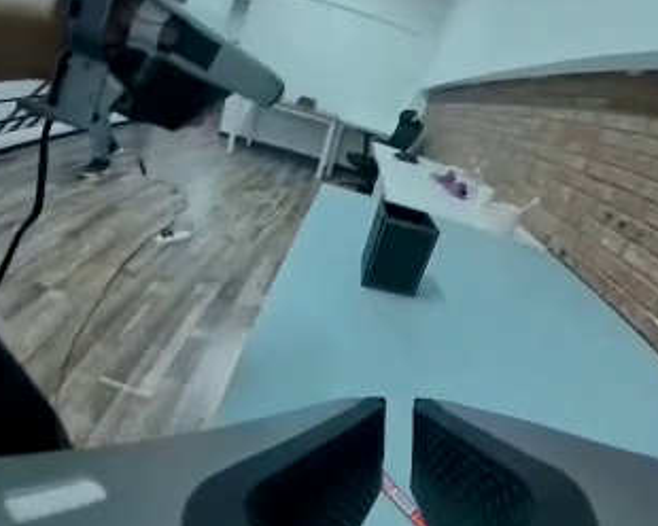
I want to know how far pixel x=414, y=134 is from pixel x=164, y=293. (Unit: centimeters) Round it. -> ~257 centimeters
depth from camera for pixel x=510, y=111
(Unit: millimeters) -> ~1356 millimeters
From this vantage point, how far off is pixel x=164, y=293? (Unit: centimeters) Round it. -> ~141 centimeters
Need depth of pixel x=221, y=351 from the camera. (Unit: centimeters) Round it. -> ~124 centimeters
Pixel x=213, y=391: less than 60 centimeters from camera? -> nope
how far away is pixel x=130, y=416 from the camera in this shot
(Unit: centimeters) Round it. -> ~90 centimeters
